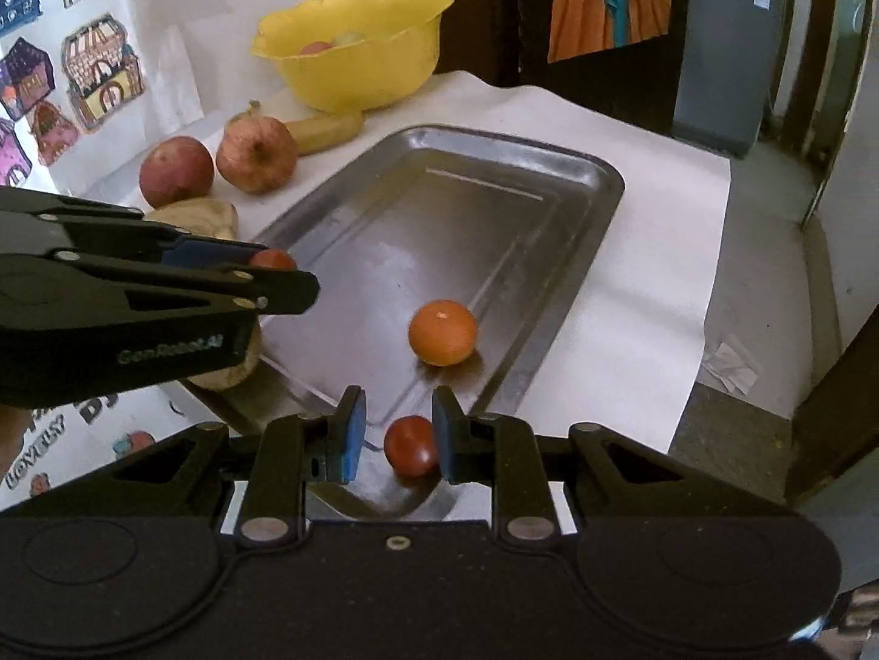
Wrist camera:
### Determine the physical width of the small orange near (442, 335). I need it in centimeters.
3.3 cm

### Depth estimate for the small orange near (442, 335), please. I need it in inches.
8.4 in

